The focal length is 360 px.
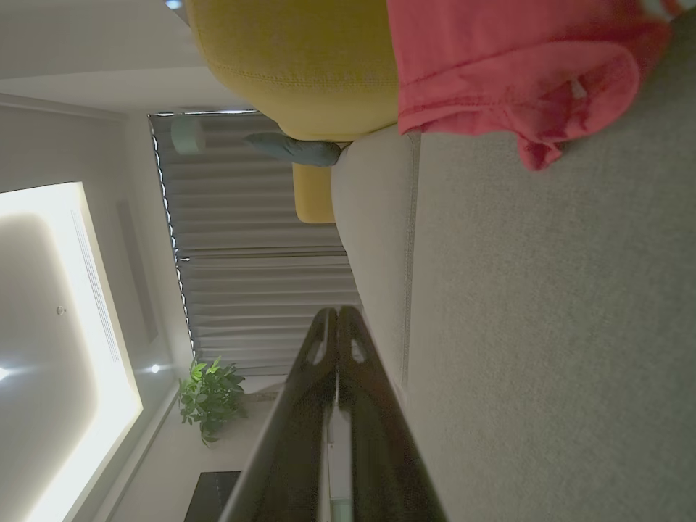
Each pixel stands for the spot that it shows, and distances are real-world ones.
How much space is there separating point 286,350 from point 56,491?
246.9 cm

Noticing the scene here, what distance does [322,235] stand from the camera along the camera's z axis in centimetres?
394.7

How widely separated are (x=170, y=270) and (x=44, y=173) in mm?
1640

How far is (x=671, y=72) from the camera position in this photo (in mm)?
120

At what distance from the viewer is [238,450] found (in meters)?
3.188

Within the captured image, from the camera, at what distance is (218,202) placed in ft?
12.393

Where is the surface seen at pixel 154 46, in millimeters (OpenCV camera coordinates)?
(-876, -976, 1638)

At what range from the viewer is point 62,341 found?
2606 millimetres

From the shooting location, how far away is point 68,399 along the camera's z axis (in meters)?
2.634

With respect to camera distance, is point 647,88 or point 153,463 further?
point 153,463

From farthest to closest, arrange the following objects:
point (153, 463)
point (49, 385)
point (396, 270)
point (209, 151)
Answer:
point (209, 151)
point (153, 463)
point (49, 385)
point (396, 270)

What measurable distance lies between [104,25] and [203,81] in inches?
20.53

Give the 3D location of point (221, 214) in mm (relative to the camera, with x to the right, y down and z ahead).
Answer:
(-1350, -497, 3814)

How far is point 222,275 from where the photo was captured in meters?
3.986

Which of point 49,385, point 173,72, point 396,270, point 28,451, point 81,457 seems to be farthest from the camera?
point 81,457

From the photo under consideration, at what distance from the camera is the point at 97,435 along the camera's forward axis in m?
2.972

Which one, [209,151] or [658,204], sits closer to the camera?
[658,204]

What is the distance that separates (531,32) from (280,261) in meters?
3.926

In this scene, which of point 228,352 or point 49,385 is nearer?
point 49,385

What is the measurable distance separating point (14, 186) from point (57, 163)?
48.3 cm

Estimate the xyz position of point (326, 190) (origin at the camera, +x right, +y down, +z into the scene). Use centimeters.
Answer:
(-17.3, -56.2, 291.2)

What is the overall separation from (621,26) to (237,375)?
12.519 feet

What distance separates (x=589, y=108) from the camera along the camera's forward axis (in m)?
0.139
